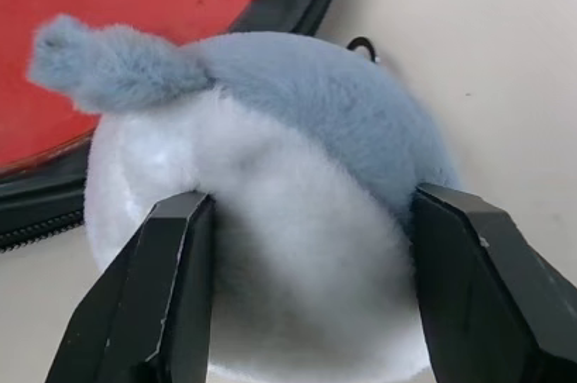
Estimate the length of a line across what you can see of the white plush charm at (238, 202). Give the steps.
True size: about 5.9 cm
Endpoints: (225, 373), (251, 33)
Size in the image = sqrt((251 - 225)^2 + (373 - 33)^2) = 341 px
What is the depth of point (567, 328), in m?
0.061
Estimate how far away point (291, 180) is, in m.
0.084
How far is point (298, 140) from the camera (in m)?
0.085
